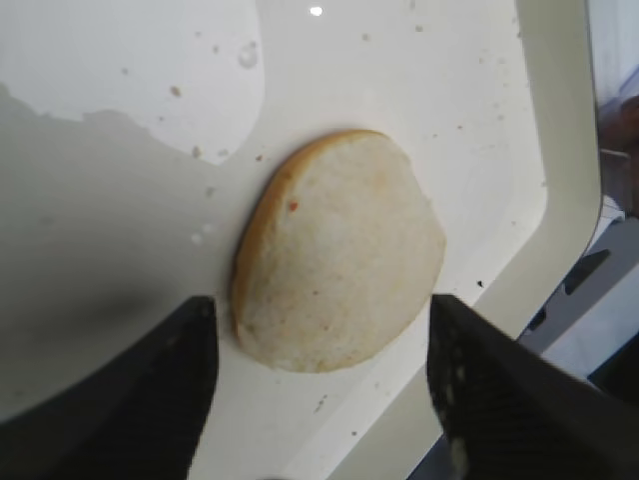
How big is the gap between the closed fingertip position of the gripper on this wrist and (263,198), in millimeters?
46

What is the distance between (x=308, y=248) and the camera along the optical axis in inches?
6.01

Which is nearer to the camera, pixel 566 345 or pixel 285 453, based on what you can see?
pixel 285 453

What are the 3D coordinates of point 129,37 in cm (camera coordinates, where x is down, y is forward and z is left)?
(-4.1, 11.4, 4.4)

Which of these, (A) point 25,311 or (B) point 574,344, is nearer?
(A) point 25,311

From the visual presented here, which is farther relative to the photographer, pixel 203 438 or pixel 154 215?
pixel 203 438

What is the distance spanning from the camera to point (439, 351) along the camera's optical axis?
0.11 m

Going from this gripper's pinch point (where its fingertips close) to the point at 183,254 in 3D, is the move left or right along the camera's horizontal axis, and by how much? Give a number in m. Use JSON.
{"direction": "left", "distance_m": 0.040}

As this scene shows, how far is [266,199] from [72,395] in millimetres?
81

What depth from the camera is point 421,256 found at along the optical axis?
0.19 m

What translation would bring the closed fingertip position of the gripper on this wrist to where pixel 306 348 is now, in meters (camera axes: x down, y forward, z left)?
(0.018, 0.050, 0.006)

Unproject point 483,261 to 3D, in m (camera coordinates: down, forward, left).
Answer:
(0.022, 0.244, -0.081)

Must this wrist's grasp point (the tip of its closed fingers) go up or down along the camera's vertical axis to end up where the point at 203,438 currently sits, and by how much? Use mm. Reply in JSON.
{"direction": "down", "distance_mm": 47}

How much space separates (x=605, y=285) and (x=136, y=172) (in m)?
0.42

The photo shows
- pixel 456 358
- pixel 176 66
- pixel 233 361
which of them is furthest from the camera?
pixel 233 361

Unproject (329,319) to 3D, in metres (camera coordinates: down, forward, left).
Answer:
(0.036, 0.170, -0.003)

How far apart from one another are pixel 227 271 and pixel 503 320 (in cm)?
15.5

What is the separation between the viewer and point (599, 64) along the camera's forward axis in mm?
205

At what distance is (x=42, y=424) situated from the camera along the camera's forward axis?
6.6 cm

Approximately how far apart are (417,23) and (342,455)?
18.2 cm

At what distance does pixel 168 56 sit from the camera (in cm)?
12.0

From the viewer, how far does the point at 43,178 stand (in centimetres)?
11.2

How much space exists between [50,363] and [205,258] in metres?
0.05

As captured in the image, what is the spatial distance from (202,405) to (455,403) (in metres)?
0.05

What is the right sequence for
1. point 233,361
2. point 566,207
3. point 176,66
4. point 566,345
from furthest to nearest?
point 566,345
point 566,207
point 233,361
point 176,66

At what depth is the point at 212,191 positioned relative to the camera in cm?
13.9

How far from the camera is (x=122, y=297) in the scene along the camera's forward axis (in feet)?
0.44
